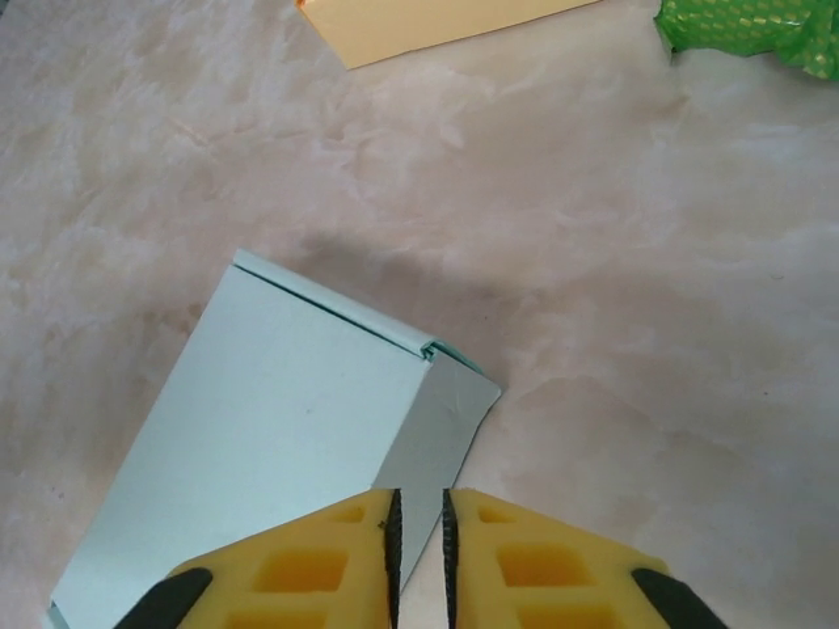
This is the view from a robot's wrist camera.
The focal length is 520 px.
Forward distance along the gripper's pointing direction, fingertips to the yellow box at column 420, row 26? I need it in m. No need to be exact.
0.20
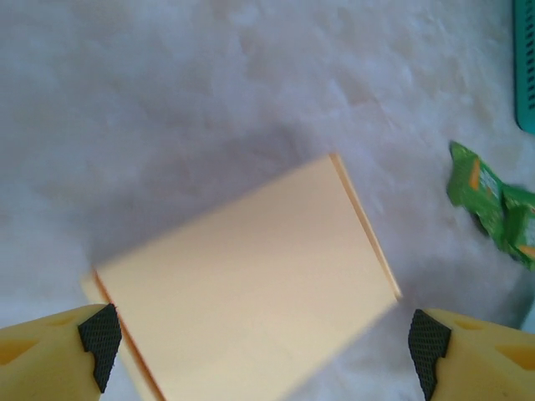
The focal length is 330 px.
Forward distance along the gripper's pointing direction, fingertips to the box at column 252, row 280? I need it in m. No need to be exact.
0.07
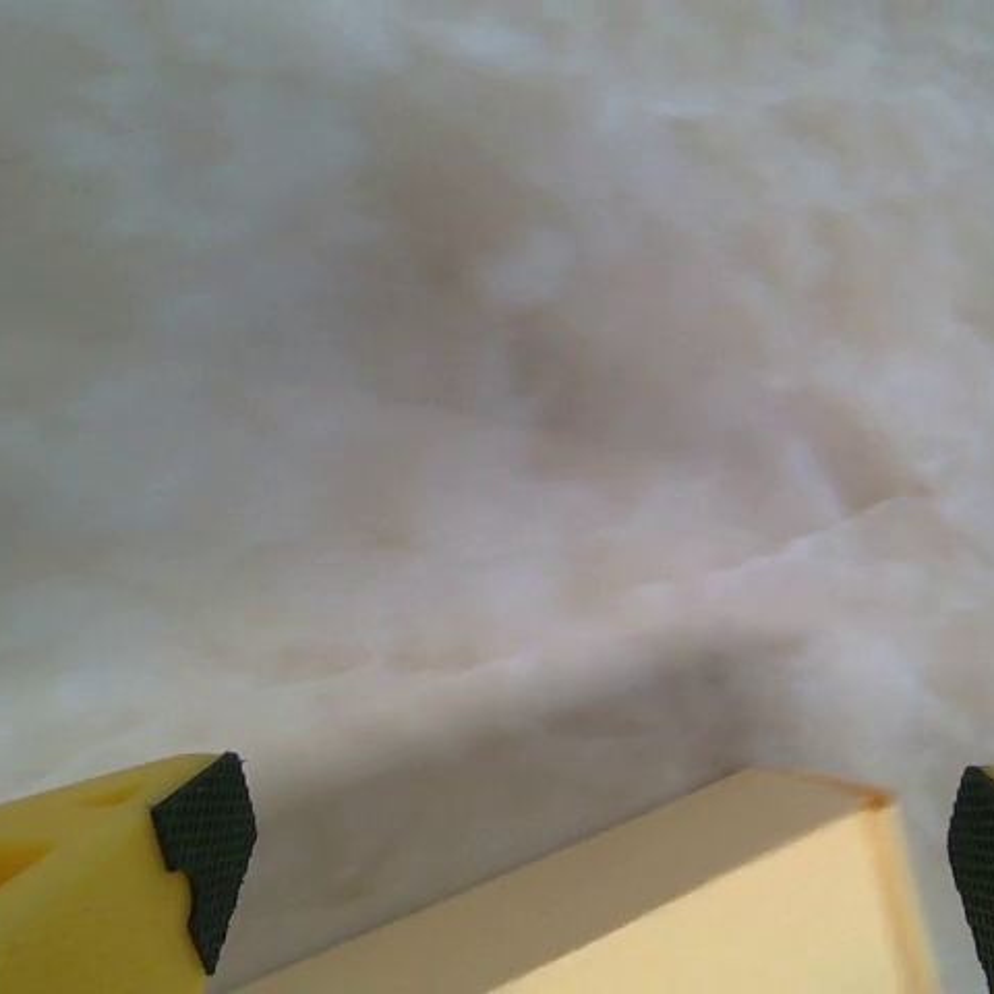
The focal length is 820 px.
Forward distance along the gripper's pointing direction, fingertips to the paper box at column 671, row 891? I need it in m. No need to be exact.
0.03
